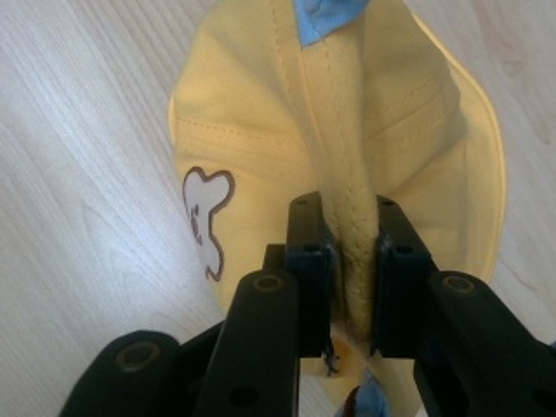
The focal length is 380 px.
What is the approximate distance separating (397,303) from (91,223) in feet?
0.67

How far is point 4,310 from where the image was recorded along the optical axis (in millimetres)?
230

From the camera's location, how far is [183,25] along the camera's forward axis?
226 millimetres

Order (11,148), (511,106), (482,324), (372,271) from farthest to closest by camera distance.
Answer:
1. (511,106)
2. (11,148)
3. (372,271)
4. (482,324)

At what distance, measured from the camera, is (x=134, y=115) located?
22.8cm

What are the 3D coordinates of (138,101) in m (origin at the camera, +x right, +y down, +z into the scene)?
(-0.082, -0.063, 0.227)

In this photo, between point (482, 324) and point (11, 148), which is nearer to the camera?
point (482, 324)

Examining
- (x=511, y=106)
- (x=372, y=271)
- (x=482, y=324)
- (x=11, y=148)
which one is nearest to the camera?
(x=482, y=324)

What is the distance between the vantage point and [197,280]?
238 mm

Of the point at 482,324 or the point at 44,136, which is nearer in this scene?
the point at 482,324

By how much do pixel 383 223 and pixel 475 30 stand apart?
0.22 metres

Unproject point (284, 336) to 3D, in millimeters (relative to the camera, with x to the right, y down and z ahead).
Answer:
(1, 20, 58)

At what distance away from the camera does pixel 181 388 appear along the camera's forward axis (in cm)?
6.0

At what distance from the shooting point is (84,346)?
235mm

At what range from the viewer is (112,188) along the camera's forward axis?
0.23 meters

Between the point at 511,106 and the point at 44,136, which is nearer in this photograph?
the point at 44,136

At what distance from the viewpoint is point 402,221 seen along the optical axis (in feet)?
0.29

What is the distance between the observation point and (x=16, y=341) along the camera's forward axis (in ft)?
0.76

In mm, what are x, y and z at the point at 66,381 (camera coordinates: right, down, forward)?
(-127, 104, 236)

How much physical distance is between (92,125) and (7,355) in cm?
14.4

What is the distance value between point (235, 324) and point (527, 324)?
0.28 m

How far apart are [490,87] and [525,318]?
0.542 feet

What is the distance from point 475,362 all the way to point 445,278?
23 millimetres
